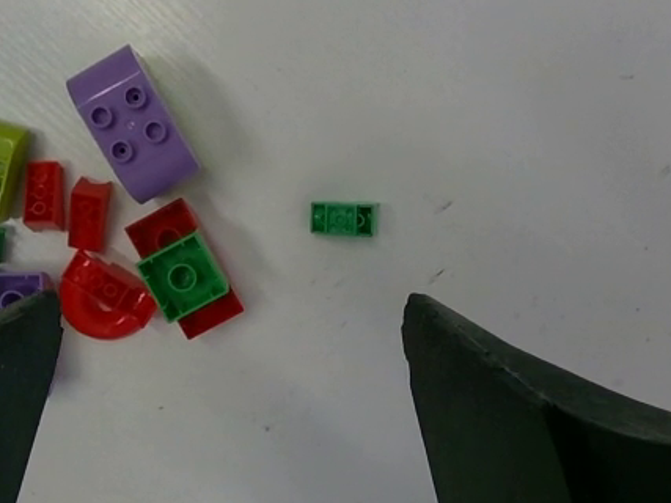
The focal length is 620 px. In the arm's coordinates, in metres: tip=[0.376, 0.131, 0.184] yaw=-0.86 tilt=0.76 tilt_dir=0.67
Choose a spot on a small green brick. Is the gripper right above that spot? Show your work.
Small green brick: pixel (184, 279)
Spot straight below the gripper: (232, 227)
Offset right in the picture: about -0.023 m
Offset up in the picture: about -0.020 m
Picture right, in the arm's axes = (cos(yaw), sin(yaw)) = (cos(-0.86), sin(-0.86)) = (0.652, -0.758)
Picture up, in the arm's axes = (-sin(yaw), cos(yaw)) = (0.758, 0.652)
Move = offset right * picture right + offset up * picture up = -0.023 * (0.652, -0.758) + (-0.020) * (0.758, 0.652) = (-0.030, 0.004) m
Goal = tip + move = (0.376, 0.131) + (-0.030, 0.004) = (0.346, 0.135) m
Length of the move = sqrt((-0.030)^2 + 0.004^2) = 0.030 m
Lined up (within 0.02 m)? 0.030 >= 0.02, so no
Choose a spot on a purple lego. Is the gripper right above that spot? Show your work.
Purple lego: pixel (118, 102)
Spot straight below the gripper: (232, 227)
Offset right in the picture: about -0.046 m
Offset up in the picture: about 0.058 m
Picture right, in the arm's axes = (cos(yaw), sin(yaw)) = (cos(-0.86), sin(-0.86)) = (0.652, -0.758)
Picture up, in the arm's axes = (-sin(yaw), cos(yaw)) = (0.758, 0.652)
Move = offset right * picture right + offset up * picture up = -0.046 * (0.652, -0.758) + 0.058 * (0.758, 0.652) = (0.014, 0.073) m
Goal = tip + move = (0.376, 0.131) + (0.014, 0.073) = (0.390, 0.204) m
Length of the move = sqrt(0.014^2 + 0.073^2) = 0.074 m
Lined up (within 0.02 m)? 0.074 >= 0.02, so no
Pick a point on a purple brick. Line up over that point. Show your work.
Purple brick: pixel (3, 288)
Spot straight below the gripper: (232, 227)
Offset right in the picture: about -0.111 m
Offset up in the picture: about -0.027 m
Picture right, in the arm's axes = (cos(yaw), sin(yaw)) = (cos(-0.86), sin(-0.86)) = (0.652, -0.758)
Picture up, in the arm's axes = (-sin(yaw), cos(yaw)) = (0.758, 0.652)
Move = offset right * picture right + offset up * picture up = -0.111 * (0.652, -0.758) + (-0.027) * (0.758, 0.652) = (-0.093, 0.067) m
Goal = tip + move = (0.376, 0.131) + (-0.093, 0.067) = (0.283, 0.198) m
Length of the move = sqrt((-0.093)^2 + 0.067^2) = 0.115 m
Lined up before moving (within 0.02 m)? 0.115 >= 0.02, so no
